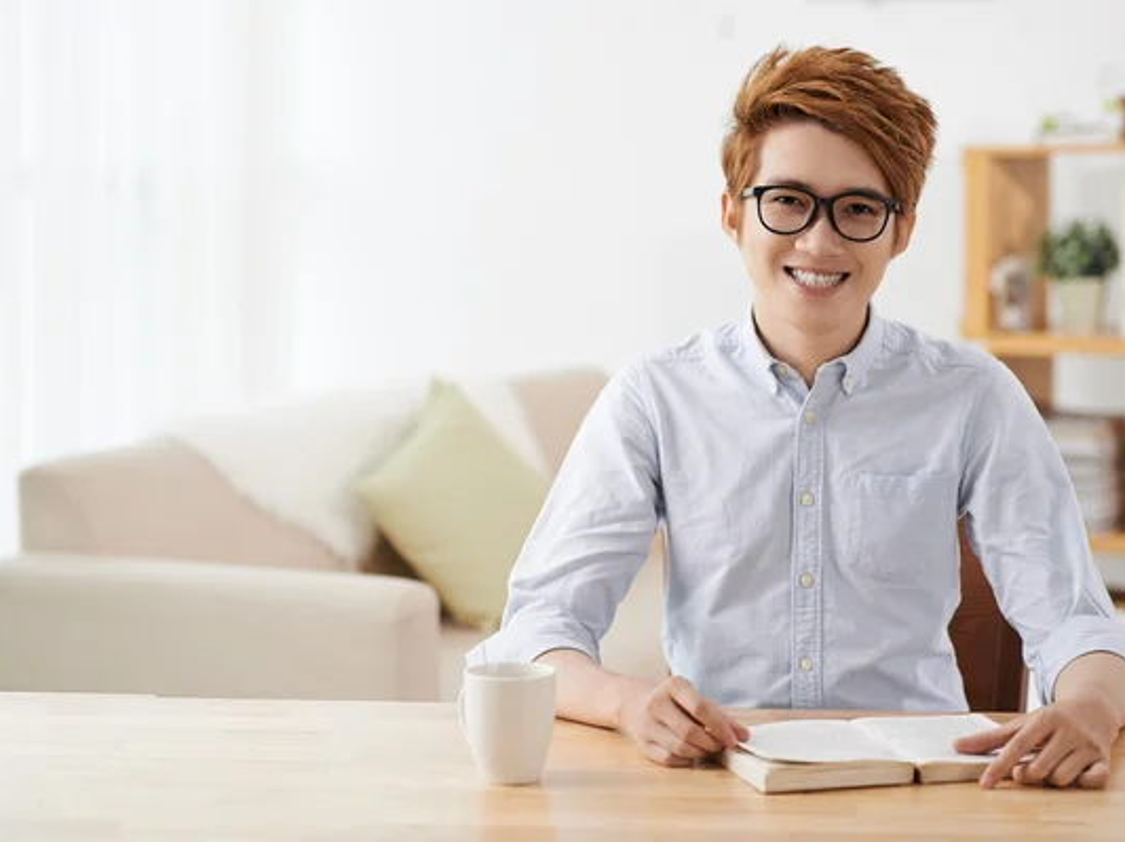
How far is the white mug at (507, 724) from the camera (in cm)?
138.4
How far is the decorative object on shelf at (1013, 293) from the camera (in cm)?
445.7
